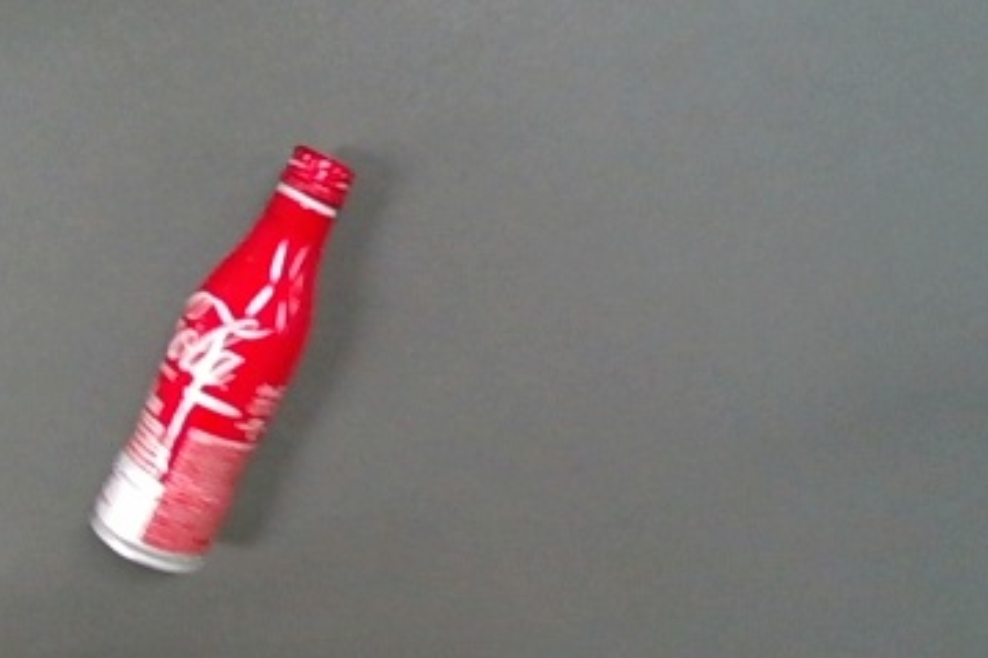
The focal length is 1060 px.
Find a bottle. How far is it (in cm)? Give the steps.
Location: (235, 351)
Edge pixels: (138, 563), (323, 154)
Size in the image = √((323 − 138)² + (563 − 154)²) = 449 px
Real size ≈ 18.8 cm
Distance from the camera = focal length × real size ÷ size in the image = 1060 × 18.8 ÷ 449 = 44.4 cm
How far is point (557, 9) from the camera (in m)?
0.447
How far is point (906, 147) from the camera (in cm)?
46.4
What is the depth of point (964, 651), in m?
0.516
